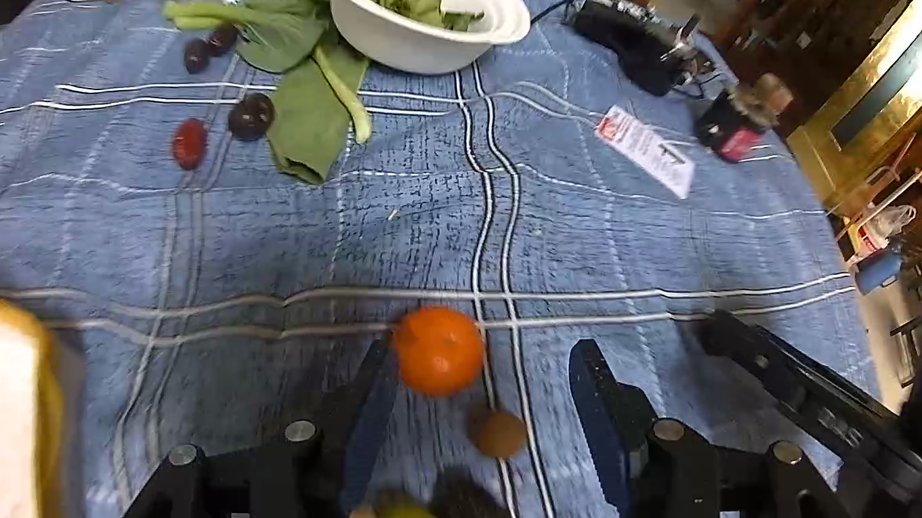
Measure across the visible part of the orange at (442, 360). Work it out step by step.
Physical size ~ 3.5 cm
Edges: (426, 305), (453, 394)
Size in pixels = sqrt((453 - 426)**2 + (394 - 305)**2) = 93 px
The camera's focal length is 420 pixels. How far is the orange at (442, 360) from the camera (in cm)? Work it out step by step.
Depth = focal length * physical size / size in pixels = 420 * 3.5 / 93 = 15.8 cm
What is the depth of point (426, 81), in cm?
25.8
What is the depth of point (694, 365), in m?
0.210
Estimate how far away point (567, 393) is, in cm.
18.0
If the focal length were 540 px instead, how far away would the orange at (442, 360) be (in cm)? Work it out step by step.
Depth = focal length * physical size / size in pixels = 540 * 3.5 / 93 = 20.3 cm
